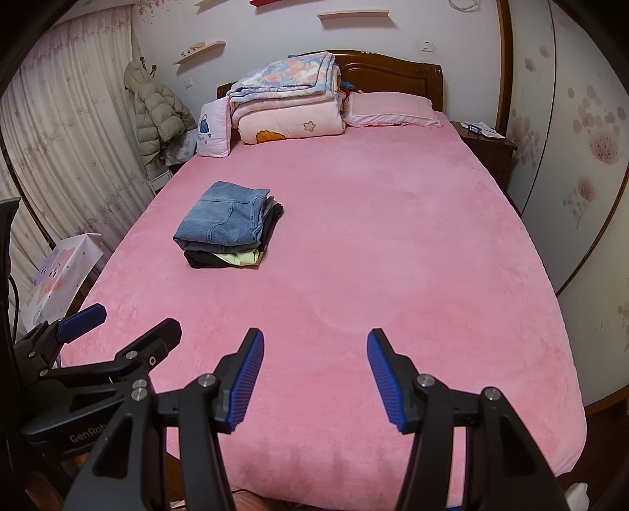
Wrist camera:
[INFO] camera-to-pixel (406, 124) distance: 123 cm
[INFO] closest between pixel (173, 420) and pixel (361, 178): Pixel (173, 420)
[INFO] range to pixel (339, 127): 117 cm
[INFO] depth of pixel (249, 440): 34 cm
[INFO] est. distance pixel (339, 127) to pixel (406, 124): 46 cm
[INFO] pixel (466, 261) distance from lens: 54 cm
